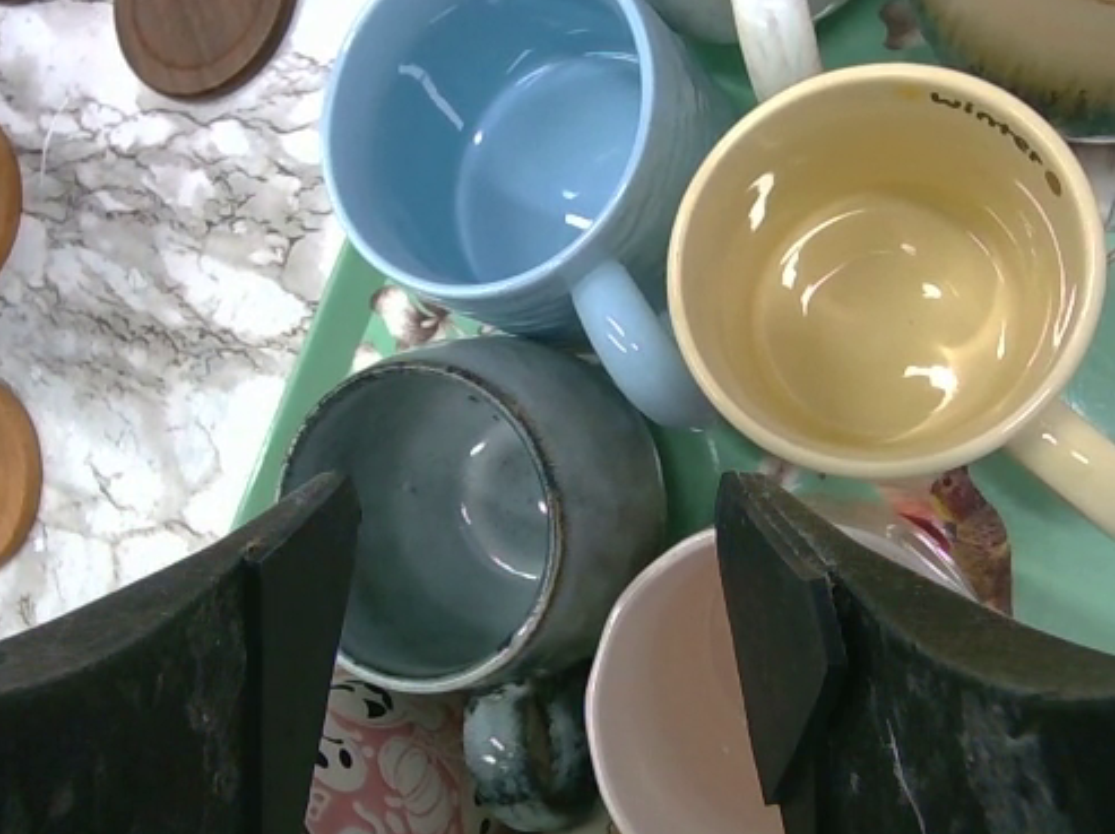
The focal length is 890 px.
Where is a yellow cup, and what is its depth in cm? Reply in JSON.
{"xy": [885, 256], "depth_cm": 25.5}
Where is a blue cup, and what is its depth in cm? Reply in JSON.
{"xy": [519, 125], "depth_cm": 29.2}
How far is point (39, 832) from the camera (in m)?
0.060
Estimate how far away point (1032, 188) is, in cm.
17.5
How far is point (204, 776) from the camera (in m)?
0.086
